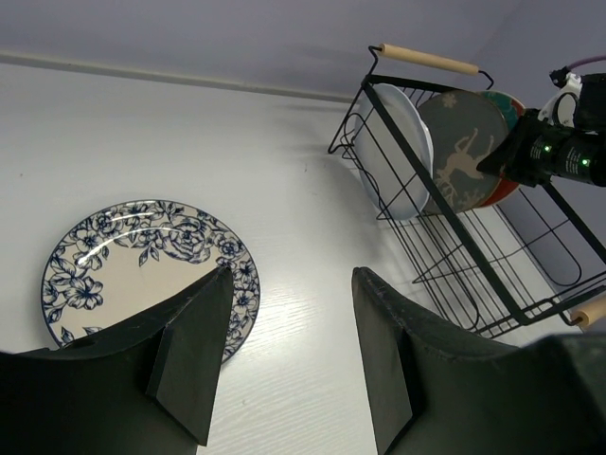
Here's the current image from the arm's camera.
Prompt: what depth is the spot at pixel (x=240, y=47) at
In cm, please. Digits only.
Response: 63.7

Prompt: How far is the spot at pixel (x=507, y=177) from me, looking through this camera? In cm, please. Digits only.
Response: 52.1

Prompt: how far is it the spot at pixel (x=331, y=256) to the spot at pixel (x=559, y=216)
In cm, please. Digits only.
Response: 54.4

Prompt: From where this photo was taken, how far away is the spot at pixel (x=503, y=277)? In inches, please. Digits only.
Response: 27.3

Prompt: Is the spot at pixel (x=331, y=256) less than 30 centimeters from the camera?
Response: No

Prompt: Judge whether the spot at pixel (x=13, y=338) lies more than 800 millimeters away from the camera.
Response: No

